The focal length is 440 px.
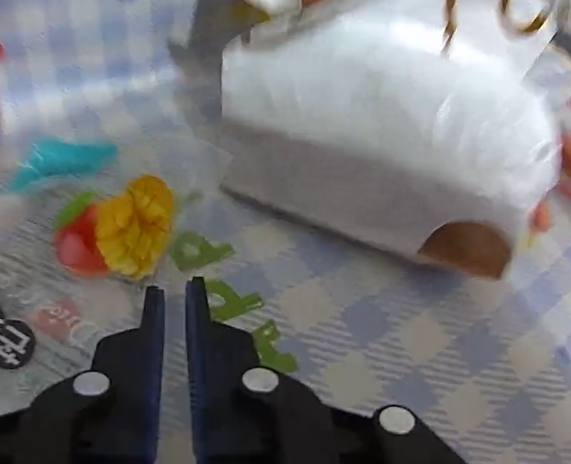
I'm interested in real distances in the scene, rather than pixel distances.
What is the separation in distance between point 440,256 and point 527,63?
0.094 metres

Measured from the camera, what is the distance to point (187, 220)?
0.164 metres

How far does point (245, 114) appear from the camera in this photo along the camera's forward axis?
0.157 meters

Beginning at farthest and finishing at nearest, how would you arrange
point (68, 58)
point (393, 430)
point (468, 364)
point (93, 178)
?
point (68, 58) > point (93, 178) > point (468, 364) > point (393, 430)

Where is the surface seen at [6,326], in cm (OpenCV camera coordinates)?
(-9.5, 3.6, 12.8)

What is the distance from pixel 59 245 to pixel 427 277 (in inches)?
5.46

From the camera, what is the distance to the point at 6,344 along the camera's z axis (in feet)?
0.407

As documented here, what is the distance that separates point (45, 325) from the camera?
0.431 ft

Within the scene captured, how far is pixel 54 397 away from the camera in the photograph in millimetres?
68

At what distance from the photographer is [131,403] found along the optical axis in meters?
0.074

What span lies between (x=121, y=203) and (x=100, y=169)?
32 millimetres

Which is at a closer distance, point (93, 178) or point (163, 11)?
point (93, 178)

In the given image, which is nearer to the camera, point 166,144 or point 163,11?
point 166,144

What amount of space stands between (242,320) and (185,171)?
0.071 metres

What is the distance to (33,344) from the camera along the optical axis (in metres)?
0.126

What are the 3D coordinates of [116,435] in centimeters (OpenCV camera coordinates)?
(-2.7, 3.6, 6.7)

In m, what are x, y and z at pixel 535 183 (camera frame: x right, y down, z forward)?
(0.086, -0.013, 0.129)

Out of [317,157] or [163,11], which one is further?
[163,11]

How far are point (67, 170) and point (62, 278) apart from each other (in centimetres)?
5.6

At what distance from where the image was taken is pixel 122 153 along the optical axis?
0.597 feet

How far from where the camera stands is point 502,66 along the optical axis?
5.51 inches

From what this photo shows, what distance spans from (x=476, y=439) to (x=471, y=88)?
11.5cm

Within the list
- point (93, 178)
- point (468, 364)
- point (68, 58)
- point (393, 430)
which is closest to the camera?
point (393, 430)
